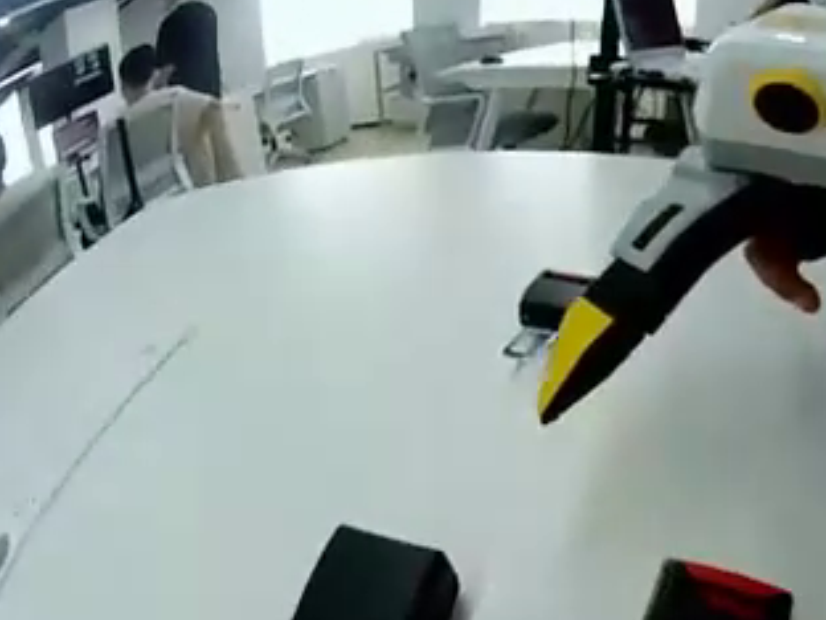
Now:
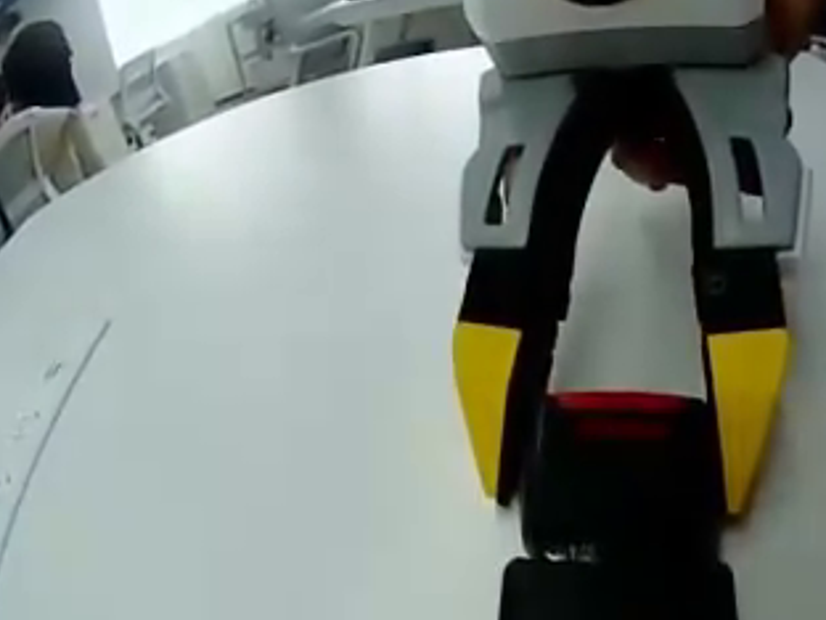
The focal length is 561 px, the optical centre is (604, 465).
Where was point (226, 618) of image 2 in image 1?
[211, 532]
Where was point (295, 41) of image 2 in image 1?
[428, 91]
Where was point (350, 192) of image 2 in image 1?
[387, 276]
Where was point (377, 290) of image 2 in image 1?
[371, 358]
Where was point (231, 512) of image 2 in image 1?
[236, 476]
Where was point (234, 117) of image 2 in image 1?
[337, 175]
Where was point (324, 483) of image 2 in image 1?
[292, 473]
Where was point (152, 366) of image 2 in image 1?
[218, 371]
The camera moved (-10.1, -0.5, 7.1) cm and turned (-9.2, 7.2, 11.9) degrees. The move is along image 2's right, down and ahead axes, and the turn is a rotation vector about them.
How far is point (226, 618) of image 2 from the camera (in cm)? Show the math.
In image 1: (211, 532)
Lens distortion: too large to triangulate
Estimated depth ≈ 13.4 cm
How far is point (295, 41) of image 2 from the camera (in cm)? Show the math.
In image 1: (428, 91)
Lens distortion: too large to triangulate
Estimated depth ≈ 133.5 cm
